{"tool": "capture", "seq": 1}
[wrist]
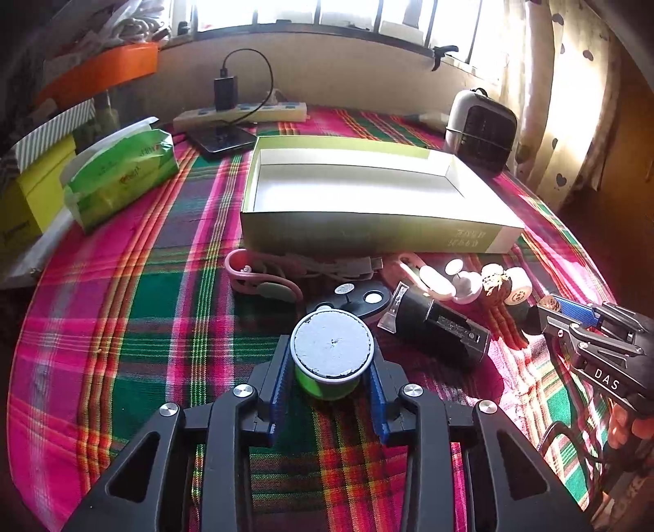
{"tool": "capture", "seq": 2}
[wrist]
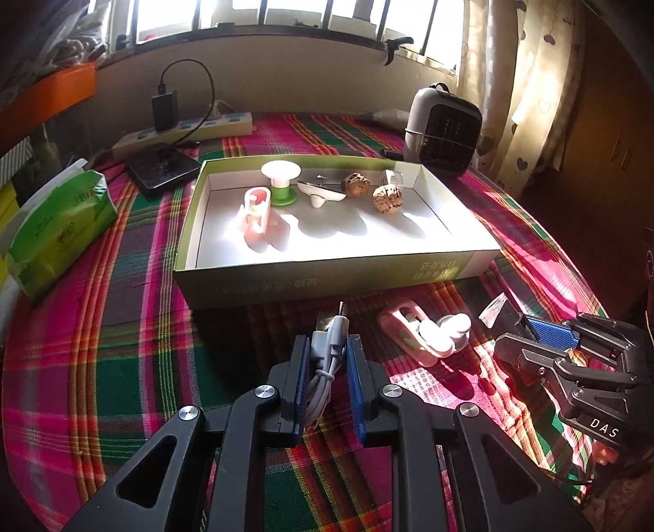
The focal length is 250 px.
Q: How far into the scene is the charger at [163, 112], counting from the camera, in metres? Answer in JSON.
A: {"value_m": 0.280}
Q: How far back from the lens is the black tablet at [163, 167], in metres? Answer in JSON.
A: {"value_m": 0.243}
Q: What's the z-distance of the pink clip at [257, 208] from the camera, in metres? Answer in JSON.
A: {"value_m": 0.191}
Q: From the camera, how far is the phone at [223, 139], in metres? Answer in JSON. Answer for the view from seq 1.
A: {"value_m": 0.289}
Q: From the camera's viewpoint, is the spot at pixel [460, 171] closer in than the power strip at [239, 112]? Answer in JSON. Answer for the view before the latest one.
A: {"value": true}
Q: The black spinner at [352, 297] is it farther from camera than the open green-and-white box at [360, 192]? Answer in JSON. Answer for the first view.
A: {"value": false}
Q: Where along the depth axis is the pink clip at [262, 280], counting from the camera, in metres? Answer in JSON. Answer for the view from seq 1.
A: {"value_m": 0.138}
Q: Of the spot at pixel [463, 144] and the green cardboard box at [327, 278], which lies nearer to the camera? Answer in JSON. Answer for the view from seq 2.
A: {"value": "green cardboard box at [327, 278]"}
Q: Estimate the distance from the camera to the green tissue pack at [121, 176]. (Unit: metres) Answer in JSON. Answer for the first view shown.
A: {"value_m": 0.178}
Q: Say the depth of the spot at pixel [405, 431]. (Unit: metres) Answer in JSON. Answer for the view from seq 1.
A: {"value_m": 0.063}
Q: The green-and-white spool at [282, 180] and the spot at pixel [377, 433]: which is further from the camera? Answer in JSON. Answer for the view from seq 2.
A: {"value": "green-and-white spool at [282, 180]"}
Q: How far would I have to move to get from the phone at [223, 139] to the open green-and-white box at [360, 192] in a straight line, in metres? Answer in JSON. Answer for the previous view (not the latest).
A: {"value_m": 0.213}
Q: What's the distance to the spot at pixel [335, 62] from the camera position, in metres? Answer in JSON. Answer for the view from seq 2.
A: {"value_m": 0.413}
